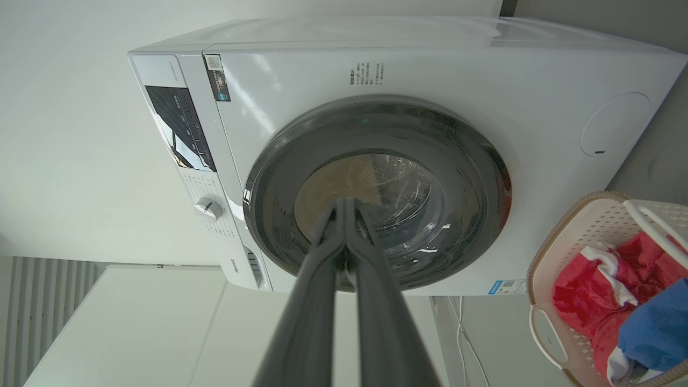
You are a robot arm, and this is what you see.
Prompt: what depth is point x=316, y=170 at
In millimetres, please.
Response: 447mm or so.

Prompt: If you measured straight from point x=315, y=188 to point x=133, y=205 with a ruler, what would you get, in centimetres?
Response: roughly 129.9cm

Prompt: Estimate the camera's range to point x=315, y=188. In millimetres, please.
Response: Roughly 507mm.

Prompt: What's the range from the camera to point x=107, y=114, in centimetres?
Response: Looks like 103.4cm.

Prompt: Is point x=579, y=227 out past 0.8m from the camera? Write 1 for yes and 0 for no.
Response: 0

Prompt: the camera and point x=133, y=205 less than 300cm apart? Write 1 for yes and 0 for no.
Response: 1

